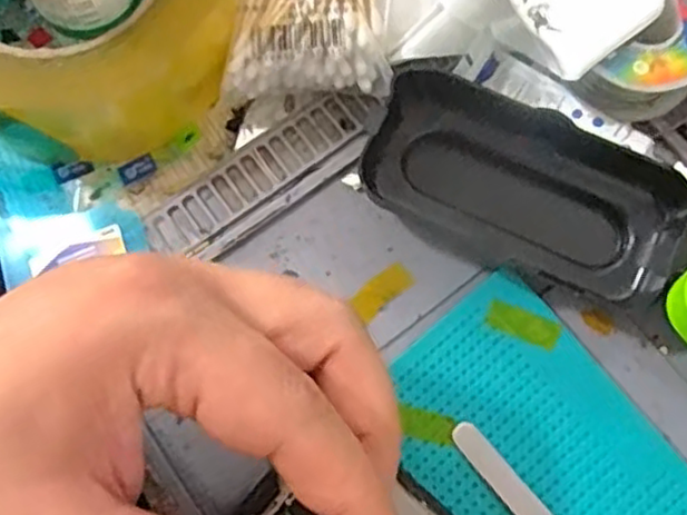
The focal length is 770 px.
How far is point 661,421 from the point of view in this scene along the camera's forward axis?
264mm

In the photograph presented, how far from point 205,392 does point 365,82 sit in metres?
0.160

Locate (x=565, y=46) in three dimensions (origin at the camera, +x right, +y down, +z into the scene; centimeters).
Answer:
(7.5, -7.2, 25.8)

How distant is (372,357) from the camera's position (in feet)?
0.630

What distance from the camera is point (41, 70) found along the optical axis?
25.7 centimetres

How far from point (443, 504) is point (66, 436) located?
13.7 cm

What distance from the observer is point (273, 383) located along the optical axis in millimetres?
167

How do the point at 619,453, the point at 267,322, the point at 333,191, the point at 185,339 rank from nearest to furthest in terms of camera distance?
the point at 185,339
the point at 267,322
the point at 619,453
the point at 333,191

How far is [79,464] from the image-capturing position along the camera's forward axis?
16.0 centimetres

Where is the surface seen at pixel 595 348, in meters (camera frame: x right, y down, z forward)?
(0.089, 0.032, 0.271)

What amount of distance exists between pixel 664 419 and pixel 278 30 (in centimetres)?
19.2

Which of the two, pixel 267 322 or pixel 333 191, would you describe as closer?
pixel 267 322

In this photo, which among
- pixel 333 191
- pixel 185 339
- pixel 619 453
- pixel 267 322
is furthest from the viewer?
pixel 333 191

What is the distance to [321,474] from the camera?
0.554ft

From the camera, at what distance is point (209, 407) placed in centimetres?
16.4

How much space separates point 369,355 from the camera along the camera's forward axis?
0.631 feet

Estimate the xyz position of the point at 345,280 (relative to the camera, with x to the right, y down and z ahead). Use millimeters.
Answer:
(1, 8, 277)

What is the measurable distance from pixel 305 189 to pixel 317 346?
0.104 m

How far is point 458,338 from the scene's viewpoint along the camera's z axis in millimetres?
266

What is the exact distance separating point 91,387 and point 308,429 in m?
0.046

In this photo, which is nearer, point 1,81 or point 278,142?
point 1,81

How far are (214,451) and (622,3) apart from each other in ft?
0.680
